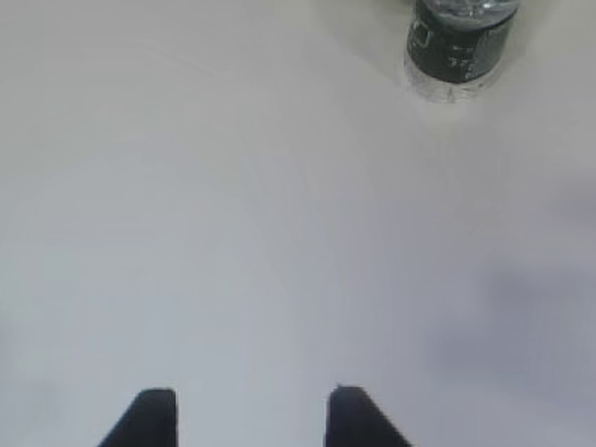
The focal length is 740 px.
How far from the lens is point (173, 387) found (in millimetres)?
432

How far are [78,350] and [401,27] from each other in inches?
12.29

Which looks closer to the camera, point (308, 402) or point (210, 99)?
point (308, 402)

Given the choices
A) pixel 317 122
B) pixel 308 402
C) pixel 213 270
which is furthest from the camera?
pixel 317 122

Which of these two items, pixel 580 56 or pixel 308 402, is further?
pixel 580 56

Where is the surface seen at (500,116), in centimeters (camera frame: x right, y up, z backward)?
(13.2, 7.0, -50.2)

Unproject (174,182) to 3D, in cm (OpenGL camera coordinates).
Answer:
(-8.2, 2.8, -48.8)

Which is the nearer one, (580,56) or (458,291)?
(458,291)

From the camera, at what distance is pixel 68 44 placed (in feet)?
1.76

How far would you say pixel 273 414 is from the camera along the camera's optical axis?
0.42 meters

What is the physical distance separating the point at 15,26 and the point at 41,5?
0.03 meters

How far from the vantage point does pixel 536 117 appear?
1.644ft

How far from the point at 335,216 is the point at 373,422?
14.67 inches

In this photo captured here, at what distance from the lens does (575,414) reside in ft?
1.39

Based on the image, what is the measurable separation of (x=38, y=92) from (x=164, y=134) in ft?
0.33

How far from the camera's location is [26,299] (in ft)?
1.50

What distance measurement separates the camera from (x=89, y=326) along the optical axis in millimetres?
449

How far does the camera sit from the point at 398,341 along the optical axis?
0.44 meters

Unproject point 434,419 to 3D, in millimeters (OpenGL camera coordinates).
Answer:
(77, -111, -422)

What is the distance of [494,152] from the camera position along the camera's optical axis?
49.1cm

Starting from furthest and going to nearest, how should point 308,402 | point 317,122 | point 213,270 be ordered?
point 317,122
point 213,270
point 308,402

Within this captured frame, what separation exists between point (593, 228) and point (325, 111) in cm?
18.4

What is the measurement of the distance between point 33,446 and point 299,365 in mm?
163
